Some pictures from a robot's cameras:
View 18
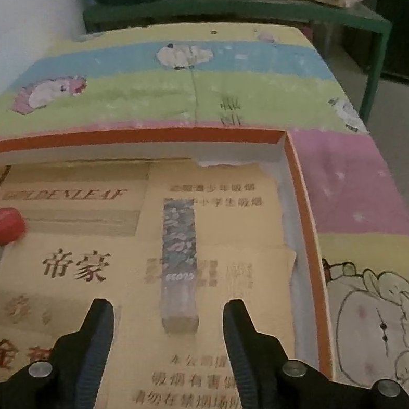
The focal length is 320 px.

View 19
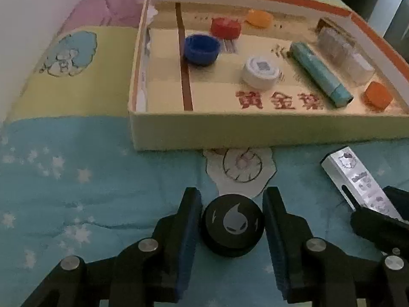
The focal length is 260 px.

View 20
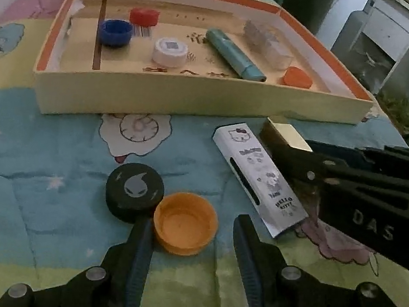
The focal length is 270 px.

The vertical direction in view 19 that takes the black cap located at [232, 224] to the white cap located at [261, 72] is up.
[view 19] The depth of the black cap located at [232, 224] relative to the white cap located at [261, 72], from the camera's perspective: closer.
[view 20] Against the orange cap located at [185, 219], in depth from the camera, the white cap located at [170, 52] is farther.
